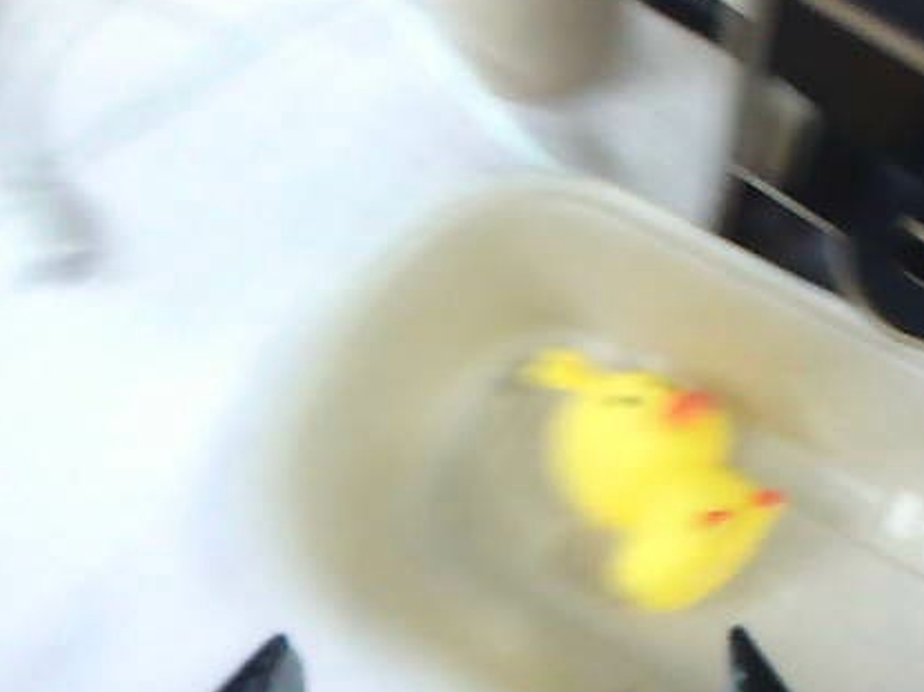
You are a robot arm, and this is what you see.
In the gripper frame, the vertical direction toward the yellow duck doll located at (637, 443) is down.
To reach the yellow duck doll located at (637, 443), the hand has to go right.
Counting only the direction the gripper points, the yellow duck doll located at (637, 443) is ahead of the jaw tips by 10 cm.
